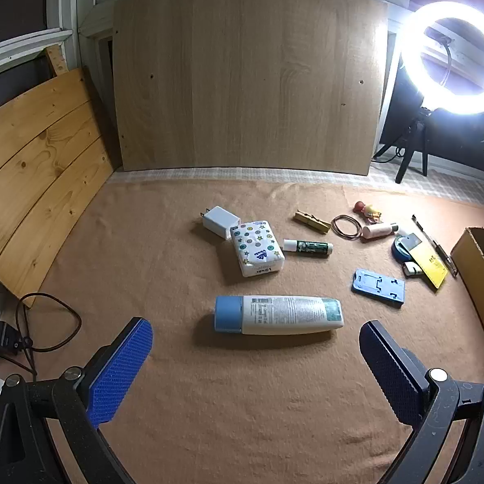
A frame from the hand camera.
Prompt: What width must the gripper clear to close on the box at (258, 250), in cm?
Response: 6.1

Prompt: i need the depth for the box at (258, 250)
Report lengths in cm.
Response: 35.7

